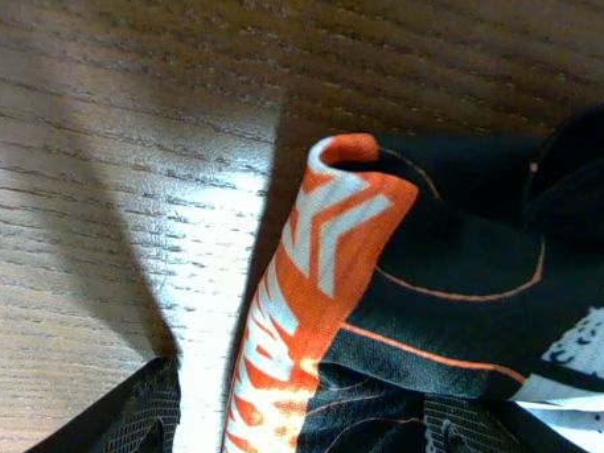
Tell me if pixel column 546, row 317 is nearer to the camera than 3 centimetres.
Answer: no
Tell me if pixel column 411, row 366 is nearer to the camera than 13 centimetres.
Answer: yes
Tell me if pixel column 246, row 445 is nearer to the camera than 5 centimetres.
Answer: no
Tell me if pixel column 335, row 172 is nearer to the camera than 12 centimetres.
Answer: yes
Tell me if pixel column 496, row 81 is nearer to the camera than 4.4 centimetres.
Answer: no
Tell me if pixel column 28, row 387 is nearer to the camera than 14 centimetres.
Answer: yes
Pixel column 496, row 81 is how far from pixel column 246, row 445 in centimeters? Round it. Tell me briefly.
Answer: About 8 centimetres.
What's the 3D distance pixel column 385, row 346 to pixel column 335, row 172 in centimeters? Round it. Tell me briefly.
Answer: That's roughly 3 centimetres.
